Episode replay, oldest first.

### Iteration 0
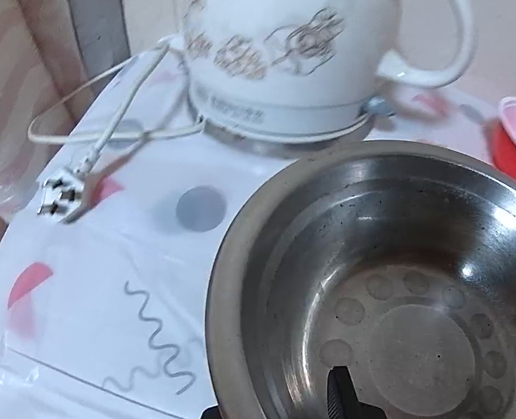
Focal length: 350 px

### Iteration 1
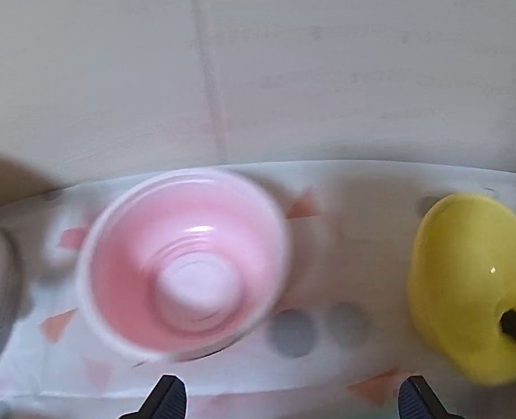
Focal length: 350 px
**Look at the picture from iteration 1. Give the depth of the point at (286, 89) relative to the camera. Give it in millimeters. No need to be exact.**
About 240 mm

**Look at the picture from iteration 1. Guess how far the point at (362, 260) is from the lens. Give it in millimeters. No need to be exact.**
About 229 mm

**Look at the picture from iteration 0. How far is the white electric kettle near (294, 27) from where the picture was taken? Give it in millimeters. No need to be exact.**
About 172 mm

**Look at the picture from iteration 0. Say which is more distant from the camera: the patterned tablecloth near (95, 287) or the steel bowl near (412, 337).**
The patterned tablecloth

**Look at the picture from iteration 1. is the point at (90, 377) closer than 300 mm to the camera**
Yep

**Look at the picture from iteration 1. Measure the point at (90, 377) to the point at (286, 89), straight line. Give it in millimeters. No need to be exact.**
About 237 mm

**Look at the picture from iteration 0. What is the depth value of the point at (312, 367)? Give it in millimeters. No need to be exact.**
About 129 mm

